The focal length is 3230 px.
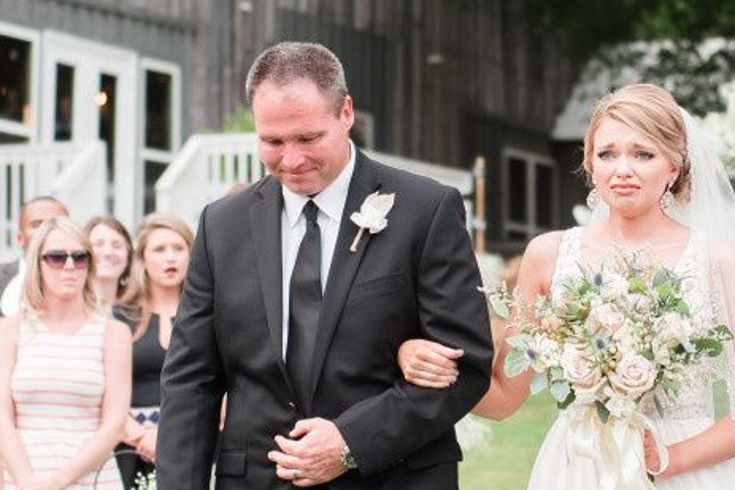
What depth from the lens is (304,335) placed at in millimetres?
8189

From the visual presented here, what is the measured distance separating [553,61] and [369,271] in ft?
139

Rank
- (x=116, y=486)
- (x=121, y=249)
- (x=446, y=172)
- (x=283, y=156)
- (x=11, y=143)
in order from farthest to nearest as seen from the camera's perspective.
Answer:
1. (x=446, y=172)
2. (x=11, y=143)
3. (x=121, y=249)
4. (x=116, y=486)
5. (x=283, y=156)

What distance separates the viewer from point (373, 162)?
8.52 meters

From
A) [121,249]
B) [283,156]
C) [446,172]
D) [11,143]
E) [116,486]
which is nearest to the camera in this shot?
[283,156]

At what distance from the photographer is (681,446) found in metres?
9.17

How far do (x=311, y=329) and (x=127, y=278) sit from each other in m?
7.73

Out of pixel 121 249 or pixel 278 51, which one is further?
pixel 121 249

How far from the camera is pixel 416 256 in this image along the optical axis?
8.26 m

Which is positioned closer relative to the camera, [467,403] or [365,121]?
[467,403]

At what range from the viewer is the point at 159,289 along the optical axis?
15015 mm

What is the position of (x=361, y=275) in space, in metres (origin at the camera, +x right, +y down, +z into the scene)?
(-0.02, 0.08, 8.20)

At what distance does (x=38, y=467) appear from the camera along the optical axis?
1320 centimetres

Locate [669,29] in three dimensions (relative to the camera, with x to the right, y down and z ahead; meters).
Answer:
(4.28, -3.06, 45.90)

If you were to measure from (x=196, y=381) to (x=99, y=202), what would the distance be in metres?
20.5

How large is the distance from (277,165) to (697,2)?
3850 centimetres

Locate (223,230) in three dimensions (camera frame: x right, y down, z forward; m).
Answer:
(-0.38, -0.04, 8.56)

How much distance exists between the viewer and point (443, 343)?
812 cm

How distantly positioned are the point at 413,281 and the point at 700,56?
38049 millimetres

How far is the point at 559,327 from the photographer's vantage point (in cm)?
880

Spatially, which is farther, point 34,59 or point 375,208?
point 34,59

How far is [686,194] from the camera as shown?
31.4 feet

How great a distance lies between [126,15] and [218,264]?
83.3 ft
